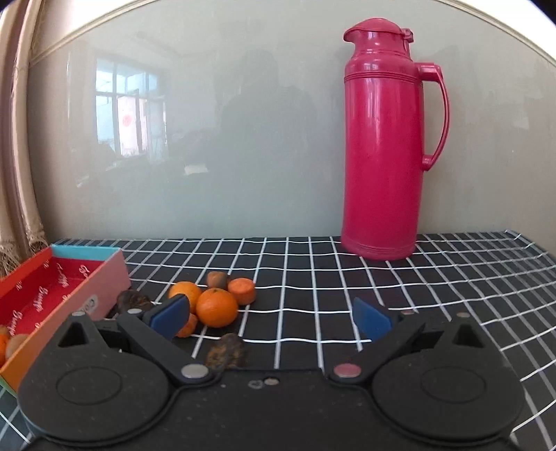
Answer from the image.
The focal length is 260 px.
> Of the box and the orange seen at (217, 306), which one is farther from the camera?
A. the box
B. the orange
A.
